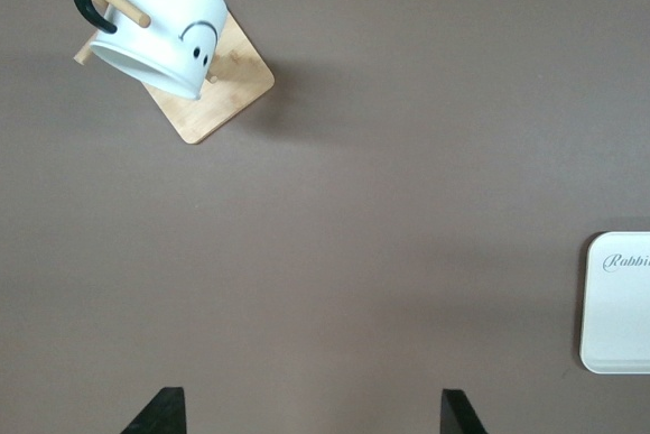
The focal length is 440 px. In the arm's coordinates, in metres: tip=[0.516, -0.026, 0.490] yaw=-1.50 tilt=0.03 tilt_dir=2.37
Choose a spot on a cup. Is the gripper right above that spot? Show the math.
Cup: at (159, 42)
Where the gripper would land: (342, 253)
Offset right in the image ≈ -0.137 m
Offset up in the image ≈ 0.208 m
Image right, in the arm's axes = (cos(yaw), sin(yaw)) = (cos(-1.50), sin(-1.50)) = (0.071, -0.997)
Image up, in the arm's axes = (-sin(yaw), cos(yaw)) = (0.997, 0.071)
Move = offset right · image right + offset up · image up = -0.137 · (0.071, -0.997) + 0.208 · (0.997, 0.071) = (0.198, 0.151) m
New position = tip + move = (0.516, -0.026) + (0.198, 0.151) = (0.714, 0.125) m
Length of the move = √(0.198² + 0.151²) = 0.249 m
Lined up (within 0.02 m)? 0.249 ≥ 0.02, so no
